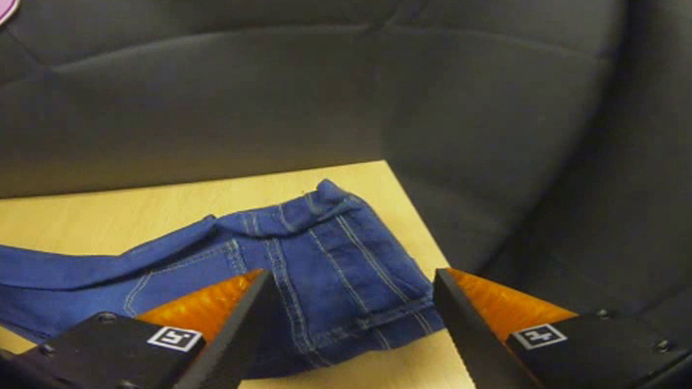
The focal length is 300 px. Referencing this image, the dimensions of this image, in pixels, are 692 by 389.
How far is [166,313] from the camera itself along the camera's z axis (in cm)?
9.0

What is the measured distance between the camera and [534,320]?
0.262 ft

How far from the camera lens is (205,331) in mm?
84

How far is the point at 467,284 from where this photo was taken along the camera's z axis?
0.126 m

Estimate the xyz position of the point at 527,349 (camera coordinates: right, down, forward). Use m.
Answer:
(0.051, 0.052, 0.059)

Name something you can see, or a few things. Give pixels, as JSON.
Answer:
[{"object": "waist", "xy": [349, 269]}]

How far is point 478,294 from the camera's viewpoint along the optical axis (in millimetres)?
114

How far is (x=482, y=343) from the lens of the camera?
0.081 metres

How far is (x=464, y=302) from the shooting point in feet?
0.360

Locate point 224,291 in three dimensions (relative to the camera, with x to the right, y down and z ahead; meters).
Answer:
(-0.056, 0.052, 0.121)

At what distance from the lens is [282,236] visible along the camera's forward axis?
11.53 inches
